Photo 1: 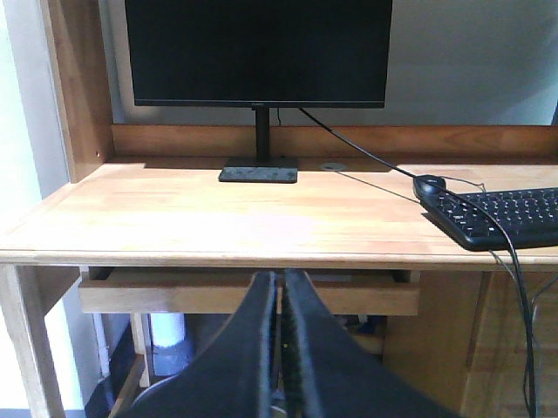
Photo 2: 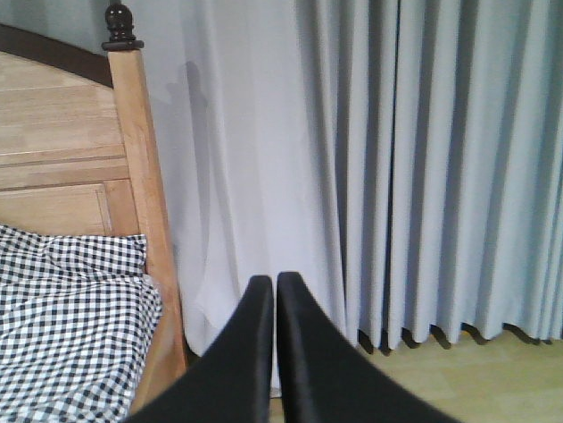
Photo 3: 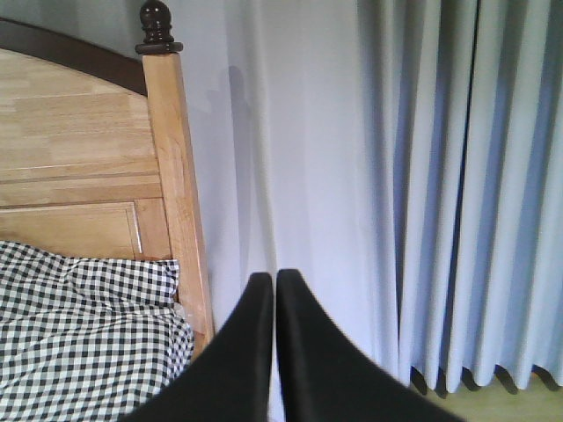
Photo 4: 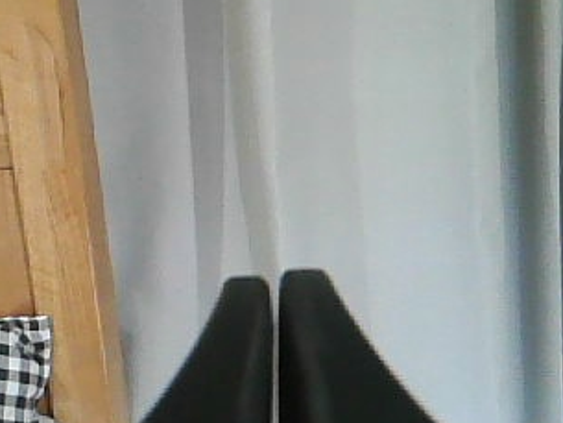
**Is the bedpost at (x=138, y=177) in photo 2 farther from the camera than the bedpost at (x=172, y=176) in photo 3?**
yes

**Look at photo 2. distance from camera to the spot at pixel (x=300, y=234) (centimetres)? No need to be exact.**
122

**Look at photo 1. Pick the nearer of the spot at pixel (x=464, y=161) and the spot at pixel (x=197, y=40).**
spot at pixel (x=197, y=40)

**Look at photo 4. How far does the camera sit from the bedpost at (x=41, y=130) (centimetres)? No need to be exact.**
75

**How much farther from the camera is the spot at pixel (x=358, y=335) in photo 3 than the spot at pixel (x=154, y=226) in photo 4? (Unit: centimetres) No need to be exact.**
14

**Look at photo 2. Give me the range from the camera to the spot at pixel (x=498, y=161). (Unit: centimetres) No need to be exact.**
137

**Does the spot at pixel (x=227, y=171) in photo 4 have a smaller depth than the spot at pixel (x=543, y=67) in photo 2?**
yes

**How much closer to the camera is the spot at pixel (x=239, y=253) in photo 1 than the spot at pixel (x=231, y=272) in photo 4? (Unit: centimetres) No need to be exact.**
33

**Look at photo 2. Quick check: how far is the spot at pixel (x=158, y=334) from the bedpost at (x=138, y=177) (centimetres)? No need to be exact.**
37

